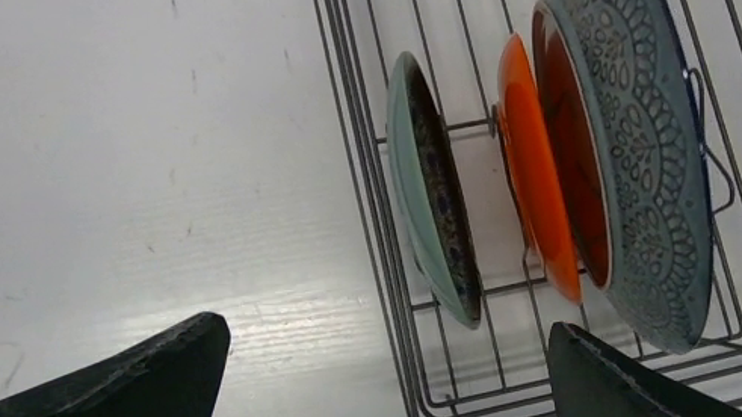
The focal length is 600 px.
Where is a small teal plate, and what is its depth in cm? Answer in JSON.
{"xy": [431, 185], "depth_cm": 25.9}
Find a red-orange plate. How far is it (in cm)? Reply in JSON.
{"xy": [537, 177], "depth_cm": 26.4}
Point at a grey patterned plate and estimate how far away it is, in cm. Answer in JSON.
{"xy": [635, 124], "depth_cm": 20.3}
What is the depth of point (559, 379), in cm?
13.7
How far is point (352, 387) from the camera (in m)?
0.375
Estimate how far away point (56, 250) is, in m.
0.375
